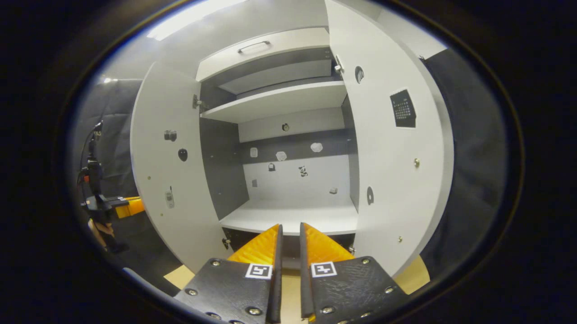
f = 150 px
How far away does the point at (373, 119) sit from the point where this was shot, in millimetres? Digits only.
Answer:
193
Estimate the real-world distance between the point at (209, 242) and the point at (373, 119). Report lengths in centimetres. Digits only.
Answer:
62.6
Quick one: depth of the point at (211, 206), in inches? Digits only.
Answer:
17.9
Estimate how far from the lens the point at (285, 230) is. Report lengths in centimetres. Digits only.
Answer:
45.6
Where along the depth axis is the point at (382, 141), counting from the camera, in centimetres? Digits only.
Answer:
17.7
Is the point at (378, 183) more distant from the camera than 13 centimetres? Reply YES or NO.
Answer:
YES
